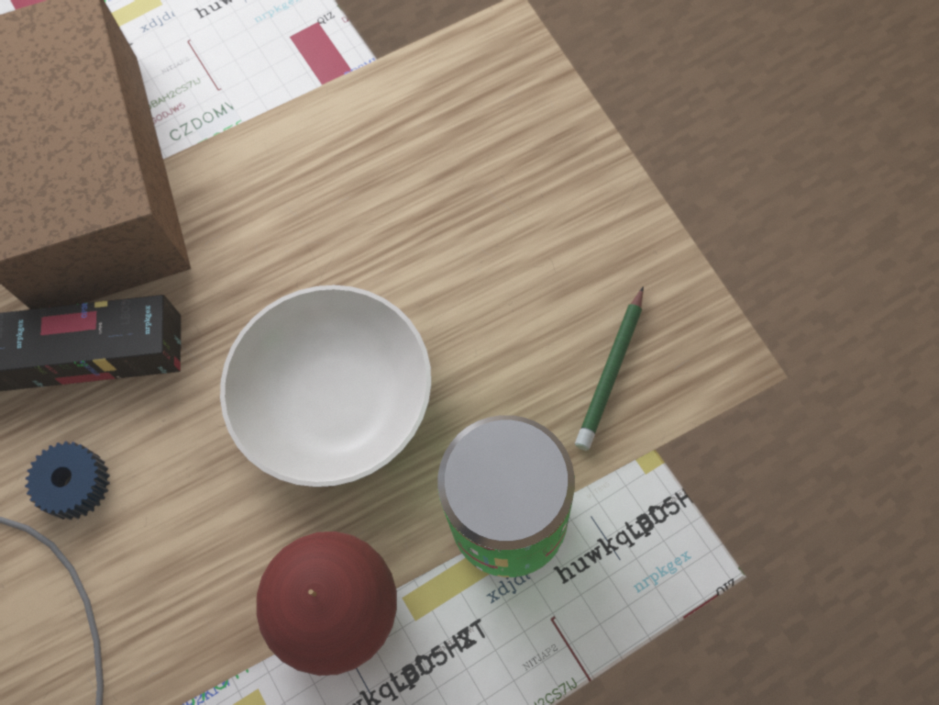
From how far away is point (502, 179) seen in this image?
722 millimetres

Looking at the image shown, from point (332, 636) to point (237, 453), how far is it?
164 mm

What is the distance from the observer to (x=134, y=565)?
2.089 ft

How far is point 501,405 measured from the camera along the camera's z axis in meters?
0.662

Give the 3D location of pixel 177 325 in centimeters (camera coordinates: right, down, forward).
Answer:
(-20.1, -1.9, 68.5)

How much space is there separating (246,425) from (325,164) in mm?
210

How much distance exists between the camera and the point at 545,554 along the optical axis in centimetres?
57.8

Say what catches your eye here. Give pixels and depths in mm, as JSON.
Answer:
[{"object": "bowl", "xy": [325, 386], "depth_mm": 669}, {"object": "can", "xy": [507, 494], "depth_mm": 529}]

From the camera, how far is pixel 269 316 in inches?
26.00

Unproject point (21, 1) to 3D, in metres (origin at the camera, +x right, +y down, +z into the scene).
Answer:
(-0.362, -0.284, 0.804)

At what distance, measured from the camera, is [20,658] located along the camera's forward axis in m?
0.620

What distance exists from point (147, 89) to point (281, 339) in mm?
248

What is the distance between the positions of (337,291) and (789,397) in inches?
35.79

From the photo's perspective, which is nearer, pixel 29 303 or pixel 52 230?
pixel 52 230

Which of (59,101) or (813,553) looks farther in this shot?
(813,553)

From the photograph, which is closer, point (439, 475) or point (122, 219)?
point (439, 475)

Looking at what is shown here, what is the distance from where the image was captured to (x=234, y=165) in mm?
738

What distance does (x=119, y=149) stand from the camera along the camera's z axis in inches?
25.66
